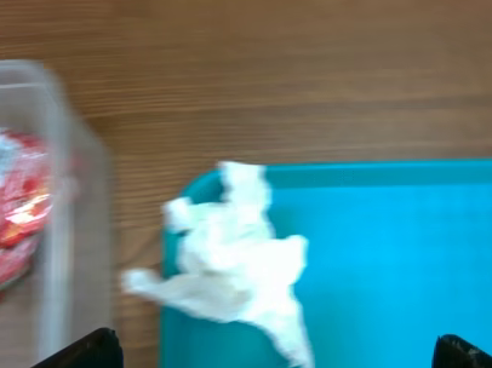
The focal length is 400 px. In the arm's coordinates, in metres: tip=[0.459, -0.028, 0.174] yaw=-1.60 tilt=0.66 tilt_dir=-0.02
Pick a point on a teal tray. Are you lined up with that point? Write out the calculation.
Teal tray: pixel (465, 247)
Going straight down, the gripper lands at: (275, 315)
Offset right in the picture ~ 0.133 m
Offset up in the picture ~ 0.046 m
Picture right, in the arm's axes = (cos(yaw), sin(yaw)) = (cos(-1.60), sin(-1.60)) = (-0.029, -1.000)
Picture up, in the arm's axes = (-sin(yaw), cos(yaw)) = (1.000, -0.029)
Move = offset right * picture right + offset up * picture up = 0.133 * (-0.029, -1.000) + 0.046 * (1.000, -0.029) = (0.042, -0.134) m
Goal = tip + move = (0.459, -0.028) + (0.042, -0.134) = (0.501, -0.162) m
Length of the move = sqrt(0.042**2 + (-0.134)**2) = 0.140 m
Lined up (within 0.02 m)? 0.140 >= 0.02, so no
